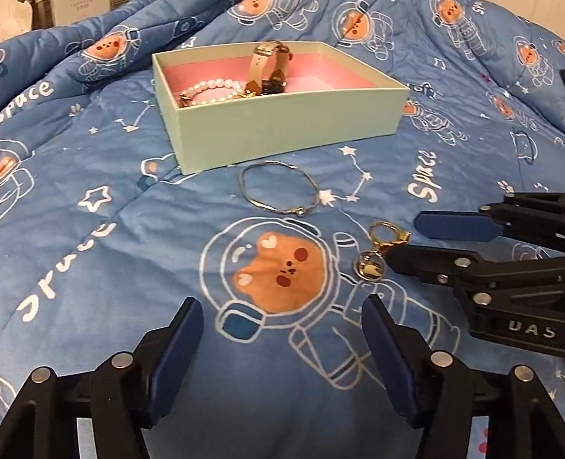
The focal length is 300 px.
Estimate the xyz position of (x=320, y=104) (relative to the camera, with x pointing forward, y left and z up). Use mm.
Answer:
(202, -27, 89)

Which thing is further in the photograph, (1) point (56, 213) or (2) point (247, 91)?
(2) point (247, 91)

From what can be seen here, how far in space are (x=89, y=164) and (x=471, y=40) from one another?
1.911 feet

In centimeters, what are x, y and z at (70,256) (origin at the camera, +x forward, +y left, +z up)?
(13.2, 11.3, -1.5)

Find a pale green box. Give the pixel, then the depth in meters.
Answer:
[285, 126], 0.203 meters

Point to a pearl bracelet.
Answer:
(213, 89)

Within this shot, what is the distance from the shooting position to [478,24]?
0.36m

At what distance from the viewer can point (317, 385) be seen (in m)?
0.11

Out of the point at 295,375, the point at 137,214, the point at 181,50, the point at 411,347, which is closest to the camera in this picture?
the point at 411,347

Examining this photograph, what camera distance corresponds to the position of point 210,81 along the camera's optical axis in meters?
0.29

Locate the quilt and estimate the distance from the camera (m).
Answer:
(87,235), 0.144 m

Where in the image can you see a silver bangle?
(280, 188)

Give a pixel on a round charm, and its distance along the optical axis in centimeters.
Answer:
[369,267], 15.7 centimeters

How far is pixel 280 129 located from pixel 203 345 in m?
0.15

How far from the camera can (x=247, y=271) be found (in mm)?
146

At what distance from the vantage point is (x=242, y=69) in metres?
0.30

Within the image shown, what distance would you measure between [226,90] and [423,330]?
287 mm

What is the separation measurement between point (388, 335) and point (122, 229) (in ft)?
0.47

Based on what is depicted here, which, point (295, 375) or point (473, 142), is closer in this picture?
point (295, 375)

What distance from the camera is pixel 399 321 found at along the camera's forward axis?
135 mm

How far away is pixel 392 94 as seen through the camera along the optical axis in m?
0.23

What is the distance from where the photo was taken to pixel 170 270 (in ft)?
0.46

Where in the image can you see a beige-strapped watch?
[267,67]
